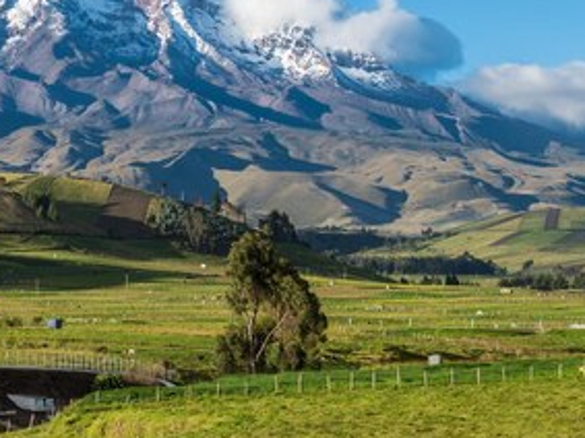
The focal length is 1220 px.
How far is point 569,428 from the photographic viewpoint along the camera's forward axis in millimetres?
60909

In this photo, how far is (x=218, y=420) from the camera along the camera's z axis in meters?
71.0

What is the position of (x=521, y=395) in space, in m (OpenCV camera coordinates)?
(14.17, 10.91, 75.33)

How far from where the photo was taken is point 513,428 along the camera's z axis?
205 ft

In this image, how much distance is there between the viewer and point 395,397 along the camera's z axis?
77.6m

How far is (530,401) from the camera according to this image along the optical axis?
72.5 m

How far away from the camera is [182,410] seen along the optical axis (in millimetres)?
75393

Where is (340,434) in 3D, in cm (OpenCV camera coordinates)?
(248, 1122, 6366)

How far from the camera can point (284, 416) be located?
71743 millimetres

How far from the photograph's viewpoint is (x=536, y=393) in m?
75.7

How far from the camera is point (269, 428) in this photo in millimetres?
67256
